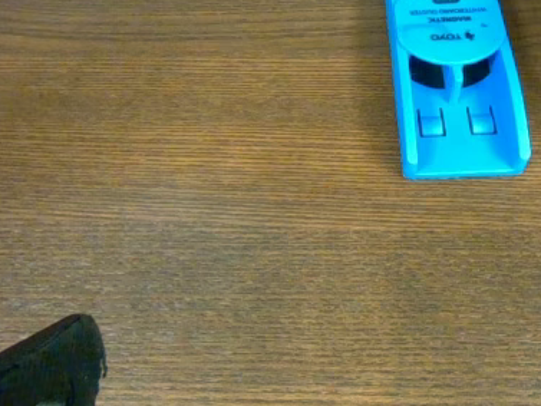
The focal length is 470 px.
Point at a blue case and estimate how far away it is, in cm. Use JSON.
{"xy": [464, 125], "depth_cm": 20.6}
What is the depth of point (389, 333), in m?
0.18
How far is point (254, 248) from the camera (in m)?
0.19
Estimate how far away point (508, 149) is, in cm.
19.5
